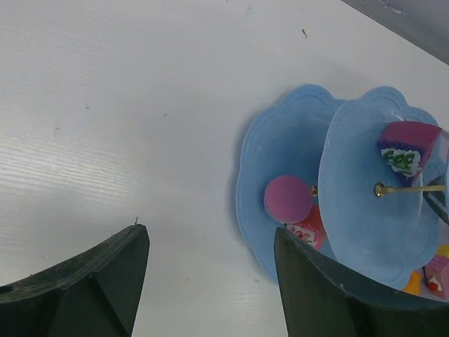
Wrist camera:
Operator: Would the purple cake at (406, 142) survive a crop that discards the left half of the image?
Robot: yes
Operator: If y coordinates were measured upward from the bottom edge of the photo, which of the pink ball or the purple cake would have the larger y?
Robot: the purple cake
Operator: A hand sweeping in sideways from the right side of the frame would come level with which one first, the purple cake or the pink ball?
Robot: the purple cake
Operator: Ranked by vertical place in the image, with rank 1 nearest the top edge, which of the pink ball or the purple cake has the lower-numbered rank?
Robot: the purple cake
